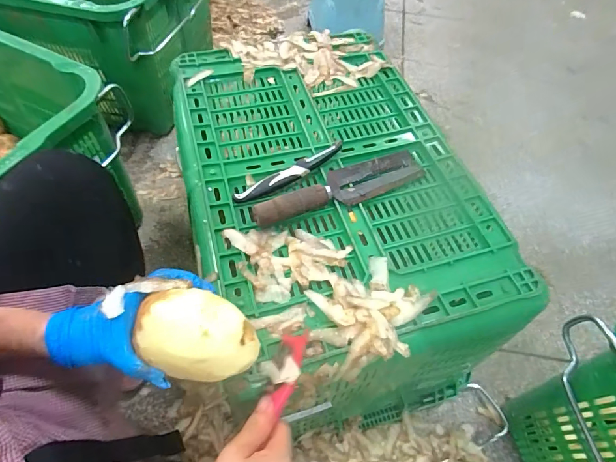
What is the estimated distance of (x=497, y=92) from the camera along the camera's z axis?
1149mm

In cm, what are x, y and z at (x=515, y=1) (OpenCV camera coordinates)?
(79.6, -87.9, 141.9)

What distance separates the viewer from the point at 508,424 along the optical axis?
63.5 centimetres

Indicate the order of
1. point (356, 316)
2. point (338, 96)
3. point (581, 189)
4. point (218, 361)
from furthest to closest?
point (581, 189) > point (338, 96) > point (356, 316) > point (218, 361)

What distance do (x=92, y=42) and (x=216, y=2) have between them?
648 mm

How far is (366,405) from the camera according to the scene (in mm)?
632

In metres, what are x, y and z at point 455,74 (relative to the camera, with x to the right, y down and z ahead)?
(0.472, -0.500, 1.184)

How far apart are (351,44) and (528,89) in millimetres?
798

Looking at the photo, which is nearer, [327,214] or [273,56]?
[327,214]

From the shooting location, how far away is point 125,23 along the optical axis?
71.8 centimetres

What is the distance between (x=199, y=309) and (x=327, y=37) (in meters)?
0.56

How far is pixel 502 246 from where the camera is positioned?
452mm

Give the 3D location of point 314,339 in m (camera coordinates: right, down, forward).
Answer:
(0.007, 0.112, 0.384)

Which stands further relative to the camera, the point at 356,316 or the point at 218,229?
the point at 218,229

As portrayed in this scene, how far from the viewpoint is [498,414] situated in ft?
2.21

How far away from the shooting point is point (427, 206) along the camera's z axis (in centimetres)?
50.0

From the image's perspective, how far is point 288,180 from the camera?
496 mm

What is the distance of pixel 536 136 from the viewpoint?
1039 mm

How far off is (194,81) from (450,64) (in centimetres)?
93.7

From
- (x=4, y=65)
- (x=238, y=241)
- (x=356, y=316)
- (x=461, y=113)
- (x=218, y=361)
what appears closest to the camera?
(x=218, y=361)

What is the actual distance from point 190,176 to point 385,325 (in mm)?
323

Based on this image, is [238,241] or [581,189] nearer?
[238,241]

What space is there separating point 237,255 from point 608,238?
88.1 cm
